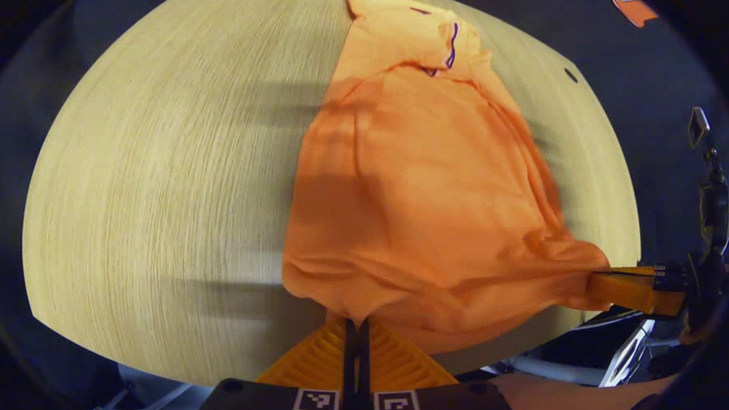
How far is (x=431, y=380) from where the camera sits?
7.8 cm

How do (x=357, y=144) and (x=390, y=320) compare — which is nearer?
(x=390, y=320)

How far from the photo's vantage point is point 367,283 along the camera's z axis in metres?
0.178

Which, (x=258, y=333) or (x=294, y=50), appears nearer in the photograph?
(x=258, y=333)

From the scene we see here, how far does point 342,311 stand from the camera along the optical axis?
154 millimetres

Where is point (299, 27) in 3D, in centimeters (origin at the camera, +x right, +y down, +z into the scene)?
(-8.2, -26.8, 26.0)

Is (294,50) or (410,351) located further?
(294,50)

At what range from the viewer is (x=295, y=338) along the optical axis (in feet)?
0.566

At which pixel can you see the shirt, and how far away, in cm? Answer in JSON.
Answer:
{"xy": [421, 182], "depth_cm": 22.8}

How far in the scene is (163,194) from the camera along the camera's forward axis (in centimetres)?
17.5

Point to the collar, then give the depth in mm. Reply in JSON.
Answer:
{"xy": [442, 45], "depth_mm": 293}

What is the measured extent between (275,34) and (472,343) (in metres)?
0.441

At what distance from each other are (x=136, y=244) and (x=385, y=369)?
0.727 ft

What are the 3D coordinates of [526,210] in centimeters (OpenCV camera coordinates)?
(18.1, 0.5, 25.1)

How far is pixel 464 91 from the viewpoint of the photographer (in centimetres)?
27.9

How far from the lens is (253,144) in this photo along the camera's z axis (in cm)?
20.6

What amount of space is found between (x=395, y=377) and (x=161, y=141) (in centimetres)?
27.2

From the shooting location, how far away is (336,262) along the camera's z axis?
0.184 metres

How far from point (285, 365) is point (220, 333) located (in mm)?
114
